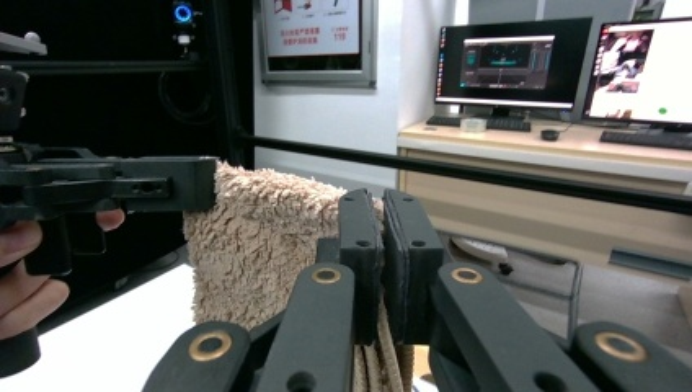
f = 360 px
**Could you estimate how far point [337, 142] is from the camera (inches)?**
About 65 in

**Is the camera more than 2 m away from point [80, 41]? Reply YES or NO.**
NO

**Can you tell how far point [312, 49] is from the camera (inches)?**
About 61 in

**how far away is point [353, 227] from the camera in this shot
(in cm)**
About 9 cm

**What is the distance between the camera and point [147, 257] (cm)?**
About 169 cm

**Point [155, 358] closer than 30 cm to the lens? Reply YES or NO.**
NO

